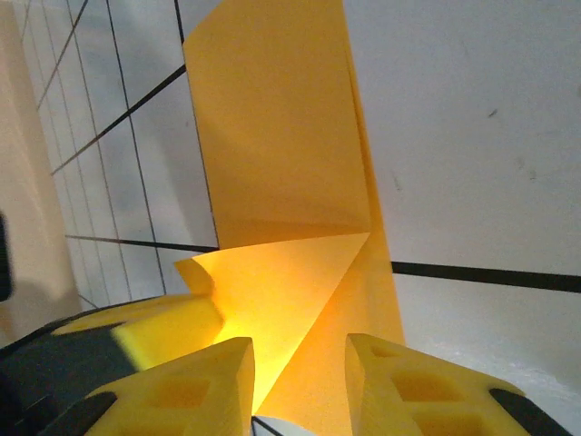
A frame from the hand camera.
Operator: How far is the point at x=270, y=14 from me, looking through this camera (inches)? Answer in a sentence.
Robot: The estimated depth of the point at x=270, y=14 from the camera is 5.3 in.
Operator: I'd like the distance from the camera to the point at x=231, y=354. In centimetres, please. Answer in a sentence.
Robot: Looking through the camera, the point at x=231, y=354 is about 7.9 cm away.
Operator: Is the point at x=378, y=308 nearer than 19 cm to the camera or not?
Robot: Yep.
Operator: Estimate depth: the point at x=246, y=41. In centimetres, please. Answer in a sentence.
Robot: The estimated depth of the point at x=246, y=41 from the camera is 14.8 cm.
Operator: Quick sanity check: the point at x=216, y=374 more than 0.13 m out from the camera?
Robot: Nope.
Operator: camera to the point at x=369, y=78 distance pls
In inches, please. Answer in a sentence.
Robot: Seen from the camera, the point at x=369, y=78 lies at a depth of 4.3 in.
